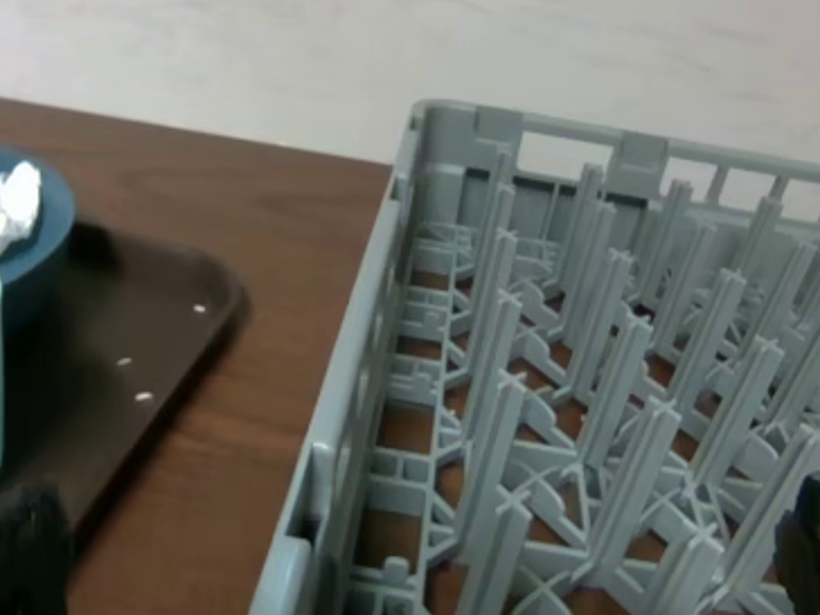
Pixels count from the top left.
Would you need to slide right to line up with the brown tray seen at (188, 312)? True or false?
false
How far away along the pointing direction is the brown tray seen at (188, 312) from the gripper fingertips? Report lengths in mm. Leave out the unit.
282
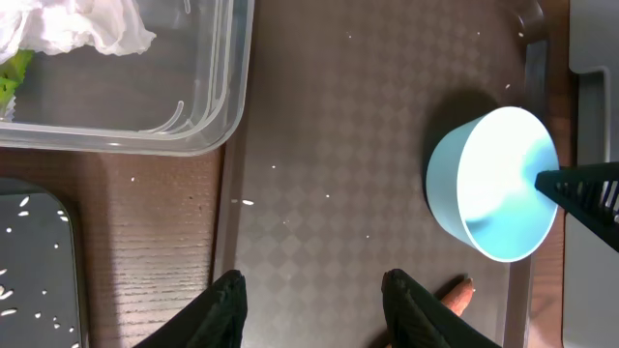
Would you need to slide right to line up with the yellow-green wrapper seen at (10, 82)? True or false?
false
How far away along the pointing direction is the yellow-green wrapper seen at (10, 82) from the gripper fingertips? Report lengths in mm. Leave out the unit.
74
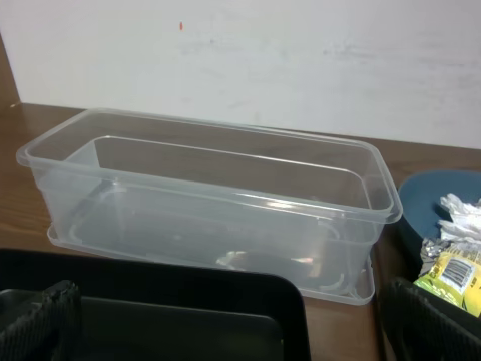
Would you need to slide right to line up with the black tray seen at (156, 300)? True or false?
false
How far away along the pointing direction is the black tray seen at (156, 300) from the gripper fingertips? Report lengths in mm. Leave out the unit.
131
